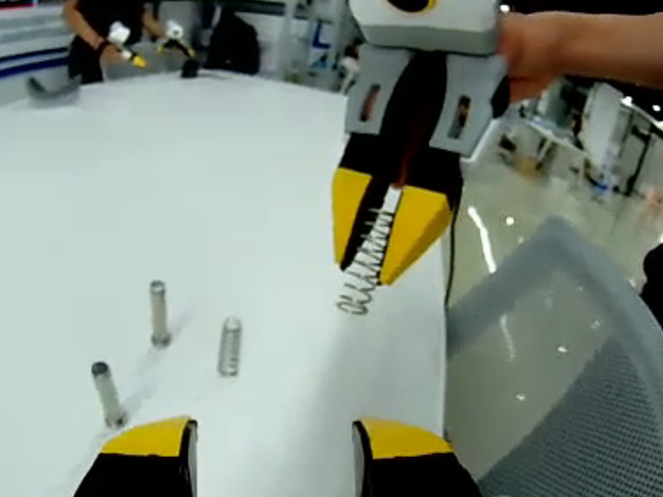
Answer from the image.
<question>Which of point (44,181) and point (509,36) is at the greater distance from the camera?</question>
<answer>Point (44,181) is farther.</answer>
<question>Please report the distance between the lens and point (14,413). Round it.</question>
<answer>It's about 7 inches away.</answer>
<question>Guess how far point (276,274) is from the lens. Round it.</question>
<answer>About 15 inches.</answer>
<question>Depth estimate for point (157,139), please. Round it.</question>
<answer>It's about 26 inches away.</answer>
